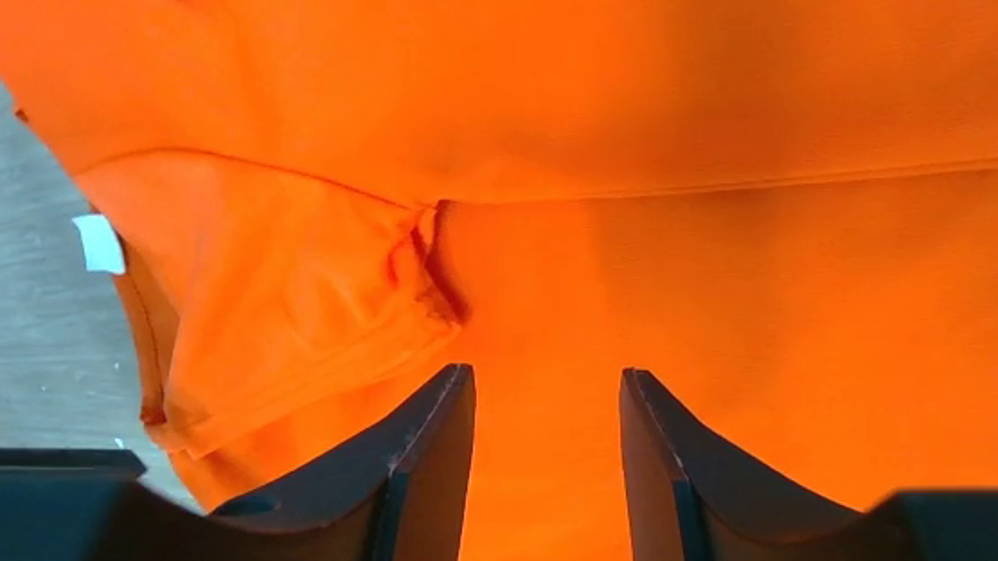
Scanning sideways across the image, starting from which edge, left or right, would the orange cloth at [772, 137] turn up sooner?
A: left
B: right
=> B
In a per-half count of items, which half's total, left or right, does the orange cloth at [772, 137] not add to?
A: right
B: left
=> B
